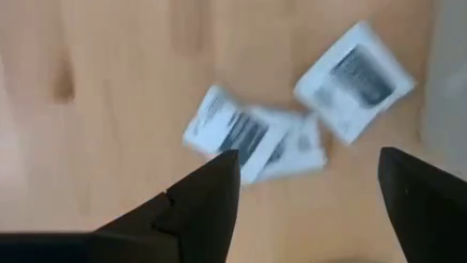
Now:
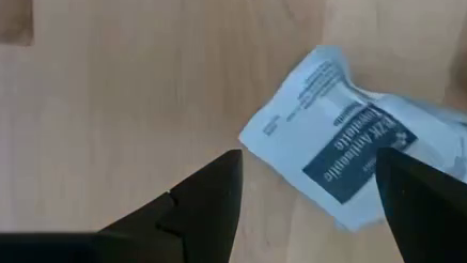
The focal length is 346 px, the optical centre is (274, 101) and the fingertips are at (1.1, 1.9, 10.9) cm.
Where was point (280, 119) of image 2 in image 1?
[200, 126]
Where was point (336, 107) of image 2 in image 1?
[226, 117]
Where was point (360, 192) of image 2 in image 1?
[247, 163]
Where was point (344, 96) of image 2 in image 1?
[229, 111]
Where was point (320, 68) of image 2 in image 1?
[213, 99]
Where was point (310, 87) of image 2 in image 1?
[207, 107]
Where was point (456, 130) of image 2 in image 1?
[296, 122]
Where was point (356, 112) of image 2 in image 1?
[237, 118]
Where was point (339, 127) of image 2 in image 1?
[230, 127]
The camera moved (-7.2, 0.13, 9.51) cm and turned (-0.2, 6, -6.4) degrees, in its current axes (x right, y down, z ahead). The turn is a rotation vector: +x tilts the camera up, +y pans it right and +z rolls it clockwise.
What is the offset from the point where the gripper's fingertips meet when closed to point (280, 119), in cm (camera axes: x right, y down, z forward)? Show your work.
Match in image 1: (200, 126)
Lens distortion: small
Without the rotation = (200, 126) rotated by (0.2, -6, 6.4) degrees = (159, 115)
Disparity in x = 159 − 280 = -121 px
Pixels from centre = 159 − 274 = -115 px
Depth = (focal length × move right − pixels from centre × move ahead) ÷ disparity = (346 × (-7.2) − (-115) × 9.51) ÷ (-121) = (-2491.2 − (-1093.65)) ÷ (-121) = -1397.55 ÷ (-121) = 11.5 cm
Right of the camera = (x − centre x) × depth ÷ focal length = (280 − 274) × 11.5 ÷ 346 = 0.2 cm
Down from the camera = (y − centre y) × depth ÷ focal length = (119 − 101) × 11.5 ÷ 346 = 0.6 cm
From the fingertips = (right, down, depth) − fingertips = (0.2, 0.6, 11.5) − (1.1, 1.9, 10.9) = (-0.9, -1.3, 0.6) cm
Is that point where the fingertips would close? maybe
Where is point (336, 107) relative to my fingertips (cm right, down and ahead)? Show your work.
Match in image 1: (226, 117)
Lens distortion: small
Without the rotation = (226, 117) rotated by (0.2, -6, 6.4) degrees = (187, 108)
Disparity in x = 187 − 336 = -149 px
Pixels from centre = 187 − 274 = -87 px
Depth = (focal length × move right − pixels from centre × move ahead) ÷ disparity = (346 × (-7.2) − (-87) × 9.51) ÷ (-149) = (-2491.2 − (-827.37)) ÷ (-149) = -1663.83 ÷ (-149) = 11.2 cm
Right of the camera = (x − centre x) × depth ÷ focal length = (336 − 274) × 11.2 ÷ 346 = 2.0 cm
Down from the camera = (y − centre y) × depth ÷ focal length = (107 − 101) × 11.2 ÷ 346 = 0.2 cm
From the fingertips = (right, down, depth) − fingertips = (2.0, 0.2, 11.2) − (1.1, 1.9, 10.9) = (0.9, -1.7, 0.3) cm
Is that point where the fingertips would close? maybe
